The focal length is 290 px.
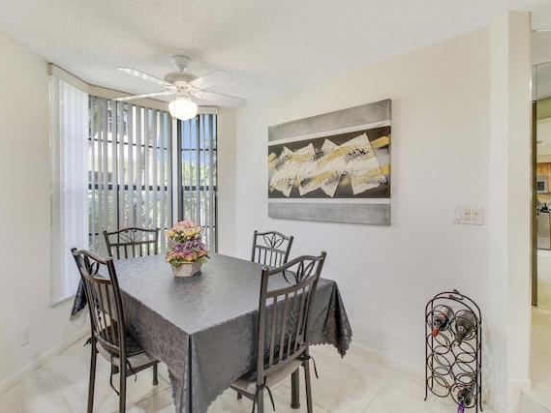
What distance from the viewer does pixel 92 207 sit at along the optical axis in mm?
2923

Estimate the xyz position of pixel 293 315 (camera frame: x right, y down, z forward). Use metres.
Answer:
(0.09, 0.56, 1.50)

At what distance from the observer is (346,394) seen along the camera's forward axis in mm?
1987

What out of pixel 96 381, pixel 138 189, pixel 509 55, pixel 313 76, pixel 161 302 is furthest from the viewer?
pixel 138 189

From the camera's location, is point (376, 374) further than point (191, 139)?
No

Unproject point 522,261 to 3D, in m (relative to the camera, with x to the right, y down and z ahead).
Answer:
(1.47, 0.33, 1.77)

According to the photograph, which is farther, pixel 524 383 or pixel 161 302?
pixel 524 383

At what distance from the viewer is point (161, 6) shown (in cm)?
165

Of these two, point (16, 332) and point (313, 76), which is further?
point (313, 76)

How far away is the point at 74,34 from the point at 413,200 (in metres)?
2.66

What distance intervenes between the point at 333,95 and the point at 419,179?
109cm

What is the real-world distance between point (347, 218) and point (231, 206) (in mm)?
1603

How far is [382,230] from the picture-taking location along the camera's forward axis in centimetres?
237

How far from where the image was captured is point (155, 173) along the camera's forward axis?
132 inches

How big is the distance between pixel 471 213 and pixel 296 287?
1386mm

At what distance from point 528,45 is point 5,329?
151 inches

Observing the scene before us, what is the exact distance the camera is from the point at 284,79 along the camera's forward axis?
275cm

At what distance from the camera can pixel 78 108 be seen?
2.74m

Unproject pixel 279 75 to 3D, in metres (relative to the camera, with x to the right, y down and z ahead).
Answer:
(0.03, -1.19, 2.66)

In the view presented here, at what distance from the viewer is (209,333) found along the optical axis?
1188 mm

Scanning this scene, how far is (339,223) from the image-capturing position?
263 cm

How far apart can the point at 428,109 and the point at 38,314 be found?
11.0 ft

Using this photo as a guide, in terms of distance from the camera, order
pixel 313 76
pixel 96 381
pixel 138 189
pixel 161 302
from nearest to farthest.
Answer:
pixel 161 302 < pixel 96 381 < pixel 313 76 < pixel 138 189
